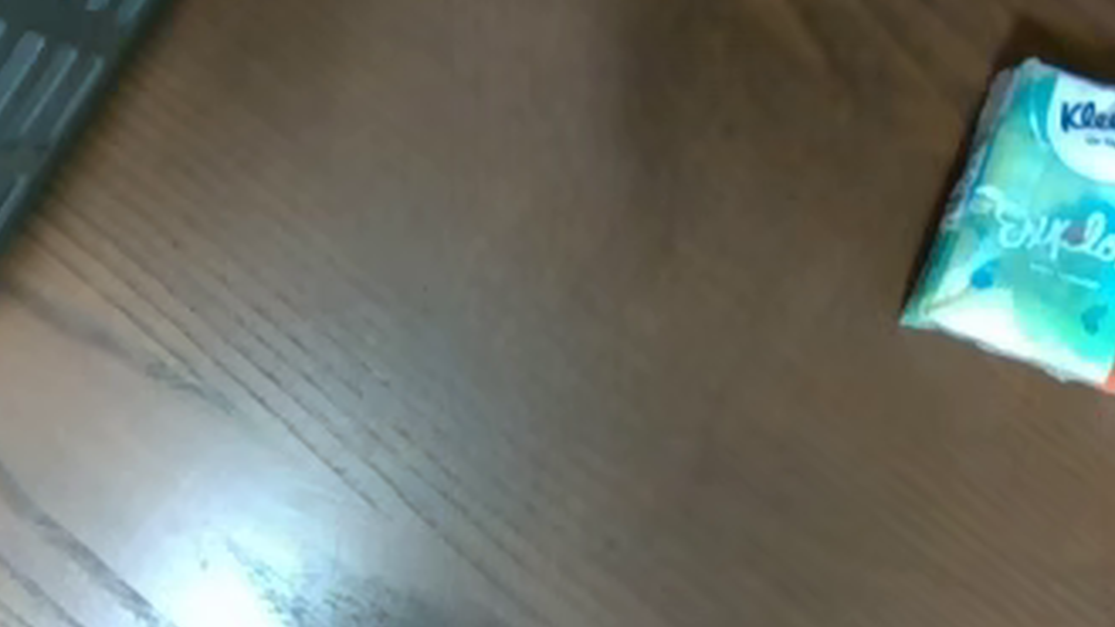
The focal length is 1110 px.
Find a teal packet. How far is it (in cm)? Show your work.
Pixel: (1089, 157)
Endpoints: (1010, 352), (1110, 86)
Span in pixels = √((1110 − 1010)² + (352 − 86)²) = 284 px
Actual span ≈ 7.3 cm
Distance from the camera = focal length × actual span ÷ span in pixels = 1110 × 7.3 ÷ 284 = 28.5 cm
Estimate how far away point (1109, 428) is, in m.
0.32
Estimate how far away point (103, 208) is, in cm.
32.4
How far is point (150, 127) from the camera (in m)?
0.32
